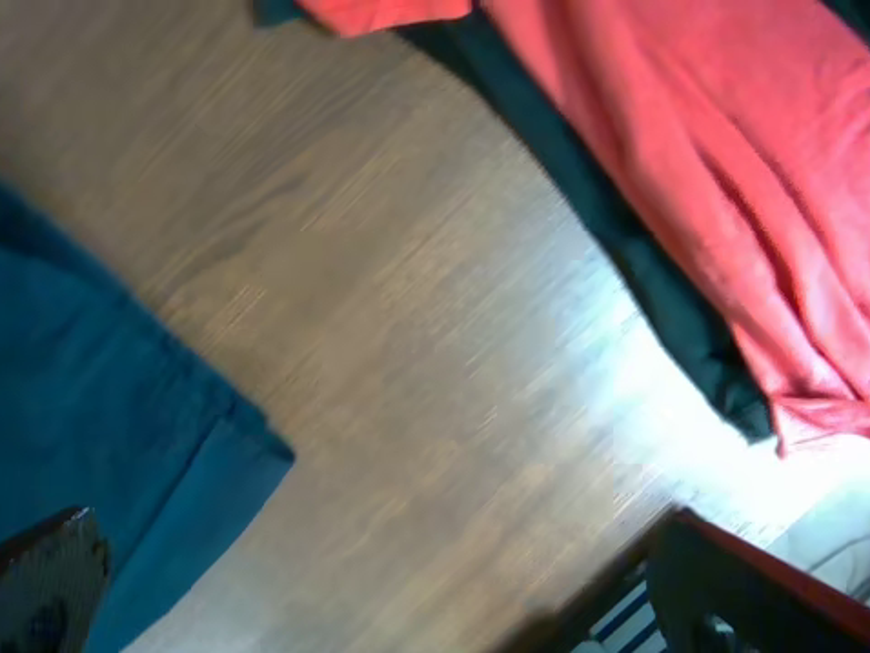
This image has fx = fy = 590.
Should a centred tool travel towards or away from the left side of the frame to grab the red T-shirt located at (708, 162)?
1) away from
2) towards
-> 1)
Placing a thin print of this photo face down on a lightbox and looking down through the paper, which side would the red T-shirt located at (708, 162) appear on: right or left?
1) right
2) left
-> 2)
